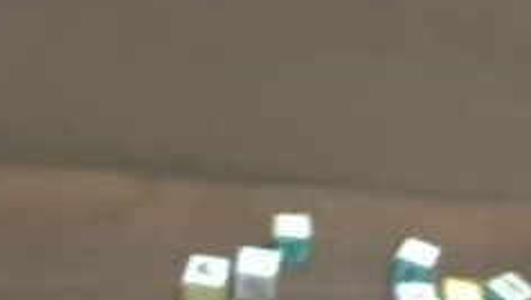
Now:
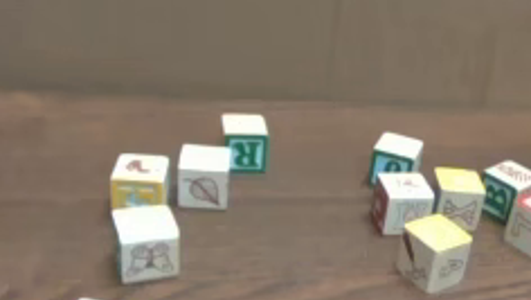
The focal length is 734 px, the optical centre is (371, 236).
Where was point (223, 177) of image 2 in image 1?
[271, 279]
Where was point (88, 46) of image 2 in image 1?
[169, 136]
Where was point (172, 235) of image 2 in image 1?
out of view
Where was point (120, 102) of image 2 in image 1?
[192, 184]
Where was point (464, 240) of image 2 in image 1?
out of view
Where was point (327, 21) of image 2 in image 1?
[370, 125]
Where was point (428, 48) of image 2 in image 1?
[457, 149]
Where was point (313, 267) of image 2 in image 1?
out of view
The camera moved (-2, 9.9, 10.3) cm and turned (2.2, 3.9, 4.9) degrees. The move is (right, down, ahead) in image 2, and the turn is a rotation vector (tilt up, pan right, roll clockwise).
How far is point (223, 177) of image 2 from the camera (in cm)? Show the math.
Match in image 1: (271, 279)
Lens distortion: small
Without the rotation = (271, 279) rotated by (-2.2, -3.9, -4.9) degrees = (225, 319)
Parallax in y = 319 - 177 = 142 px
Pixels from centre = 319 - 236 = 83 px
Depth = (focal length * move down - pixels from centre * move ahead) / parallax = (734 * 9.9 - 83 * 10.3) / 142 = (7266.6 - 854.9) / 142 = 6411.7 / 142 = 45.2 cm
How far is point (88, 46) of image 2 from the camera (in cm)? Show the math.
Match in image 1: (169, 136)
Lens distortion: small
Without the rotation = (169, 136) rotated by (-2.2, -3.9, -4.9) degrees = (108, 183)
Parallax in y = 183 - 46 = 137 px
Pixels from centre = 183 - 236 = -53 px
Depth = (focal length * move down - pixels from centre * move ahead) / parallax = (734 * 9.9 - (-53) * 10.3) / 137 = (7266.6 - (-545.9)) / 137 = 7812.5 / 137 = 57.0 cm
